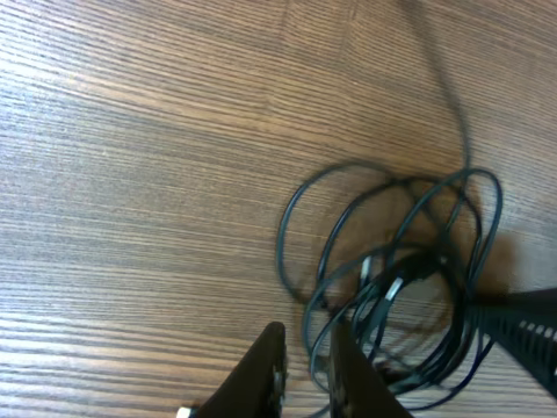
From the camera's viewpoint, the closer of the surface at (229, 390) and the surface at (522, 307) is the surface at (229, 390).
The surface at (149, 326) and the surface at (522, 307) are 9.0in apart.
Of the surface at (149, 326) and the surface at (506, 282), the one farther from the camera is the surface at (506, 282).
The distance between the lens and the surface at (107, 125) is 8.1in.
